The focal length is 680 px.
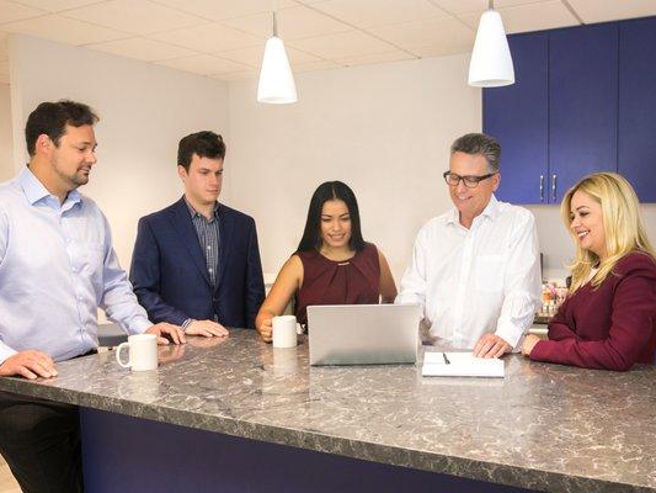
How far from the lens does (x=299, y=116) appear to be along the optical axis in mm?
5201

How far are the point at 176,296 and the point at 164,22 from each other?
5.36 ft

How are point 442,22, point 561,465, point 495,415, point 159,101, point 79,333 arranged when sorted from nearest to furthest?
point 561,465, point 495,415, point 79,333, point 442,22, point 159,101

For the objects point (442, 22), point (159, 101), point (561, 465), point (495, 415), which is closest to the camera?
point (561, 465)

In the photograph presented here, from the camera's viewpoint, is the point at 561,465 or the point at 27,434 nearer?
the point at 561,465

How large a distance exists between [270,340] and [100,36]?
2432mm

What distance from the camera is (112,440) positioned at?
6.70 feet

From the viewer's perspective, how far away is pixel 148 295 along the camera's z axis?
2659 mm

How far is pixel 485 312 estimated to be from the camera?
7.85 ft

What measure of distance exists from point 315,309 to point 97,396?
0.58 meters

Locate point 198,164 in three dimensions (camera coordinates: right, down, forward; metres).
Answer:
(-0.51, -0.32, 2.69)

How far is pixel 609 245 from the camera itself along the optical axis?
74.3 inches

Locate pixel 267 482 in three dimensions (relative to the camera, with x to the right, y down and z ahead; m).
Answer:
(-0.15, 0.60, 1.74)

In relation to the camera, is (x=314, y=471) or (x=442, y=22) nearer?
(x=314, y=471)

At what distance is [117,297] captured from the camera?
2.39 meters

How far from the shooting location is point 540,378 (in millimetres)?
1707

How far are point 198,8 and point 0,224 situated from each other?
5.61ft

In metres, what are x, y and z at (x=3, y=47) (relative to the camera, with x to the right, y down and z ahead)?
(-1.90, -1.16, 3.95)

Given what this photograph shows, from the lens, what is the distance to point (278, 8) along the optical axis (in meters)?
3.31

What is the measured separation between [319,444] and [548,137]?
10.4 ft

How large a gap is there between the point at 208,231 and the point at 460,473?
184 cm

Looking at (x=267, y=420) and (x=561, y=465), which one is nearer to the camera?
(x=561, y=465)

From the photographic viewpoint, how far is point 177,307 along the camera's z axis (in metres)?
2.74
